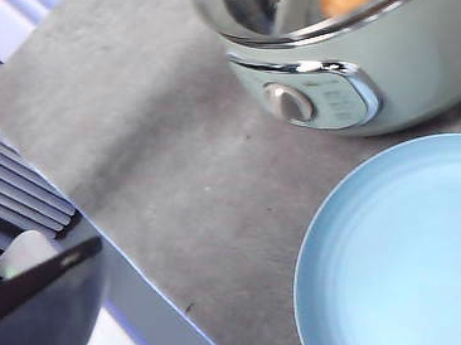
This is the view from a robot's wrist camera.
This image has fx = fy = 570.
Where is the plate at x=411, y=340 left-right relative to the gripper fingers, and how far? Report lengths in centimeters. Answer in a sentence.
Measured left/right from the fingertips, the plate at x=411, y=340 sits 6.7 cm to the right.
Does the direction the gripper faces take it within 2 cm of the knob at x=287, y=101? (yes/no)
No.
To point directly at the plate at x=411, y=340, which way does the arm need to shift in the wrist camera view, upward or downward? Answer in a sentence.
In the camera picture, the jaws need to travel toward the plate at x=411, y=340 by going down.
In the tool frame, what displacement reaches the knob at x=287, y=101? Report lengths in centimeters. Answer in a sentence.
Measured from the fingertips in the gripper's frame, the knob at x=287, y=101 lies 1.3 cm to the left, 4.4 cm down and 26.7 cm forward.
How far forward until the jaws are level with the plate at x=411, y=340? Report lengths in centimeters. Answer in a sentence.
Depth-wise, along the approach, the plate at x=411, y=340 lies in front of the fingers by 17.8 cm.
